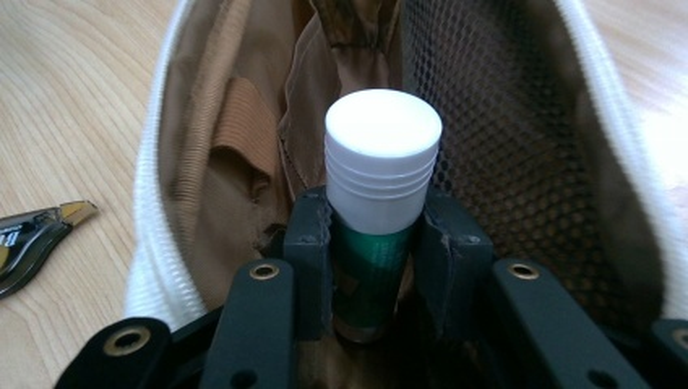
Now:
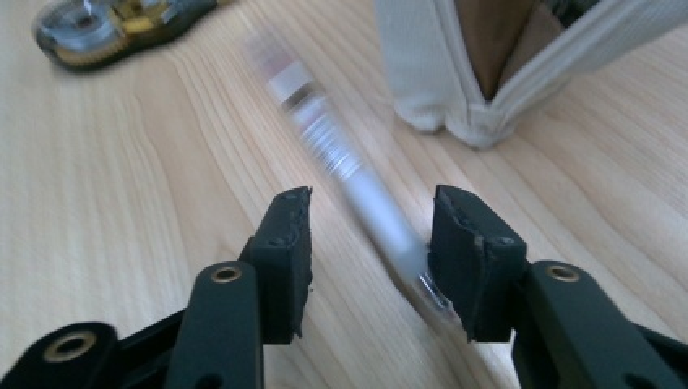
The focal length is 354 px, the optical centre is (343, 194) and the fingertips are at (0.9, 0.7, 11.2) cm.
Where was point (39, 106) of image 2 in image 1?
out of view
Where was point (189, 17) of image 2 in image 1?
[40, 253]
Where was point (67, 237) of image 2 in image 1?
out of view
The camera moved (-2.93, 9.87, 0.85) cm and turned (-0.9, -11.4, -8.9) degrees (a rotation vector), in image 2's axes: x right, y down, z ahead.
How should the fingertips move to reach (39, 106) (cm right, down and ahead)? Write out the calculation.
In image 1: out of view, so can't triangulate
Estimated depth ≈ 17.0 cm
Right of the camera = (x − centre x) × depth ÷ focal length = (39 − 343) × 17.0 ÷ 354 = -14.6 cm
Down from the camera = (y − centre y) × depth ÷ focal length = (106 − 194) × 17.0 ÷ 354 = -4.2 cm
Offset = (right, down, depth) − fingertips = (-14.6, -4.2, 17.0) − (0.9, 0.7, 11.2) = (-15.5, -4.9, 5.8) cm
Between the fingers? no
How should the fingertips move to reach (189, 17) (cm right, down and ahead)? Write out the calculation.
In image 1: (40, 253)
Lens distortion: small
Corrected for the turn = (40, 253) rotated by (0.9, 11.4, 8.9) degrees = (142, 204)
Parallax in y = 204 − 17 = 187 px
Pixels from centre = 204 − 194 = 10 px
Depth = (focal length × move down − pixels from centre × move ahead) ÷ parallax = (354 × 9.87 − 10 × 0.85) ÷ 187 = (3493.98 − 8.5) ÷ 187 = 3485.48 ÷ 187 = 18.6 cm
Right of the camera = (x − centre x) × depth ÷ focal length = (189 − 343) × 18.6 ÷ 354 = -8.1 cm
Down from the camera = (y − centre y) × depth ÷ focal length = (17 − 194) × 18.6 ÷ 354 = -9.3 cm
Offset = (right, down, depth) − fingertips = (-8.1, -9.3, 18.6) − (0.9, 0.7, 11.2) = (-9.0, -10.0, 7.4) cm
Between the fingers? no
